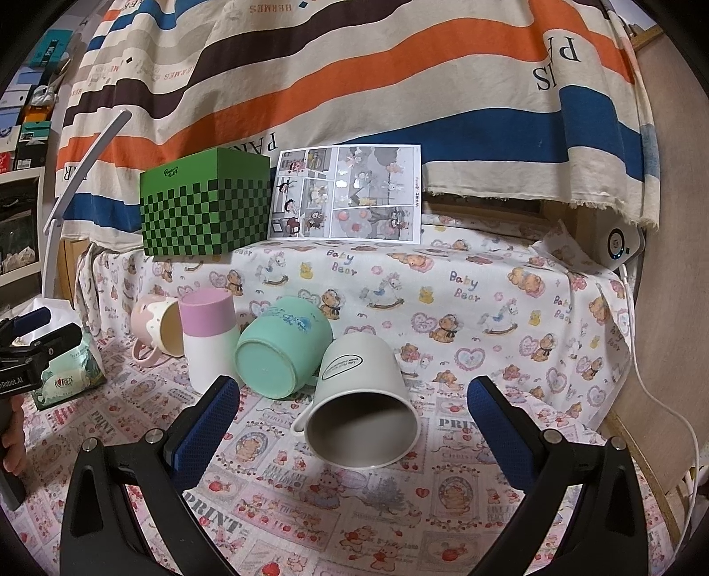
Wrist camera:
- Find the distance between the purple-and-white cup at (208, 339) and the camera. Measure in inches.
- 9.9 inches
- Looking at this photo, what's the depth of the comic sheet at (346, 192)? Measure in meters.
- 0.376 meters
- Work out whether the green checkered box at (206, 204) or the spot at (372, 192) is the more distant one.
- The spot at (372, 192)
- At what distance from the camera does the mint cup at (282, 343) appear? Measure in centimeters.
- 24.5 centimeters
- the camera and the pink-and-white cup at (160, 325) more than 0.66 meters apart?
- No
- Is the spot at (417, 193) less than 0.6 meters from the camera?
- Yes
